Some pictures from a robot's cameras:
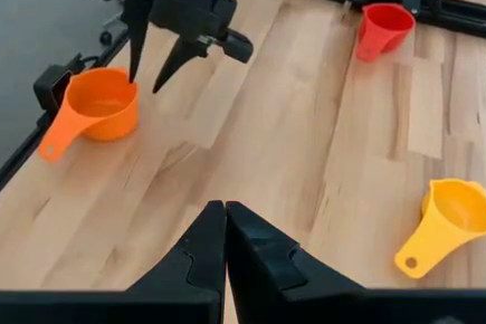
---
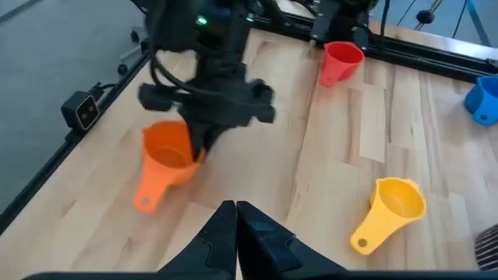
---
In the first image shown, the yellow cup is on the right.
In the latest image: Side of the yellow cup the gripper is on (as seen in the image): left
